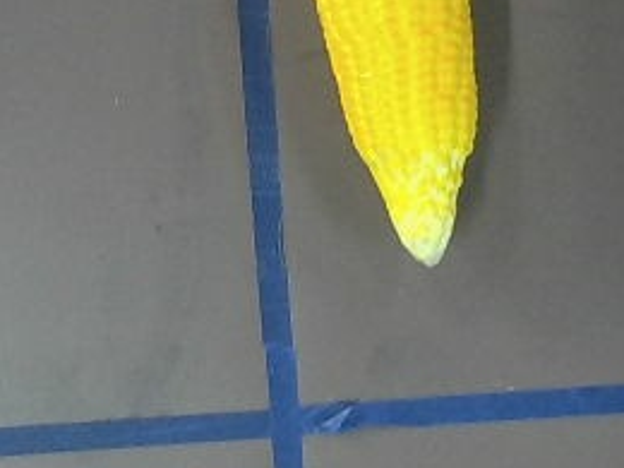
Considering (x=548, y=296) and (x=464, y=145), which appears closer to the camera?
(x=464, y=145)

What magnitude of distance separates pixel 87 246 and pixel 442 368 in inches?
4.89

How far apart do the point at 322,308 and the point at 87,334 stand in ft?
0.26

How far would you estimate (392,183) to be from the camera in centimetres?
33.3

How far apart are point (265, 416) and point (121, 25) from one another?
0.14 meters

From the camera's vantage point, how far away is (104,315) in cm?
36.6

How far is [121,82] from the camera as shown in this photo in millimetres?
361

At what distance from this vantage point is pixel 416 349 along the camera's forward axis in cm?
37.0

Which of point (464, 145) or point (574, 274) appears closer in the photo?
point (464, 145)

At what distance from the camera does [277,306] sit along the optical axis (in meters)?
0.37

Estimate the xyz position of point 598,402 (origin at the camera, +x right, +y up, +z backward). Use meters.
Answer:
(0.096, -0.056, -0.374)

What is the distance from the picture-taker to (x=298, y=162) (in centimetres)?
36.5

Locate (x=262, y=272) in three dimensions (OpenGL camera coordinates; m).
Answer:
(-0.016, -0.013, -0.367)

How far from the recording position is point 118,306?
36.6cm

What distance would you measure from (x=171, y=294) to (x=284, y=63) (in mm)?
83

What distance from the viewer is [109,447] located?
369mm

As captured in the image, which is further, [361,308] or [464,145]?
[361,308]

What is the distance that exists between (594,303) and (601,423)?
41mm

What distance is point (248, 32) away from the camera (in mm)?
361

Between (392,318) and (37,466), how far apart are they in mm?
130

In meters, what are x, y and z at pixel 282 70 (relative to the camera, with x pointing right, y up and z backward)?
(-0.010, 0.052, -0.362)
